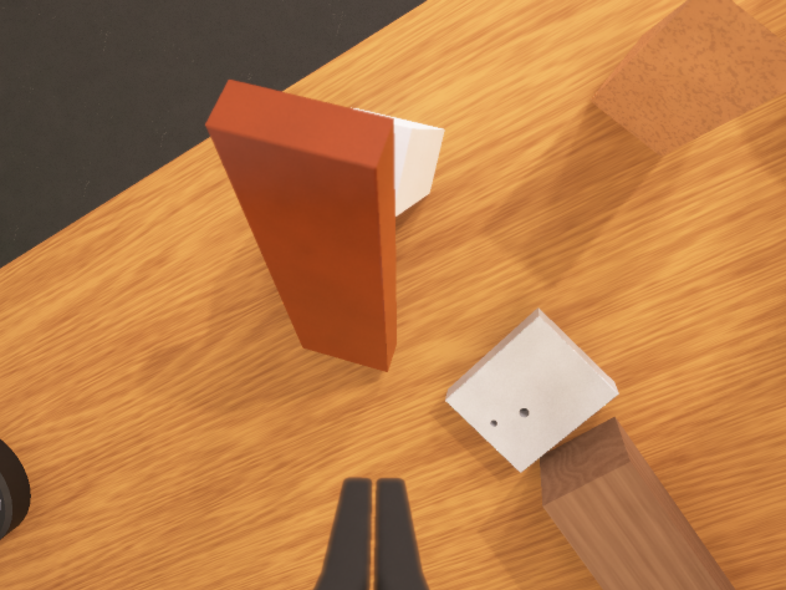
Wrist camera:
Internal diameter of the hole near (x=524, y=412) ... 0.2 in
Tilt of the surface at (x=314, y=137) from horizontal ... 40°
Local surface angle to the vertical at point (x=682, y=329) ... 90°
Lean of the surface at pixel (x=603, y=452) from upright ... 0°
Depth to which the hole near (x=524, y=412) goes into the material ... 0.4 in
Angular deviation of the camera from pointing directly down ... 18°
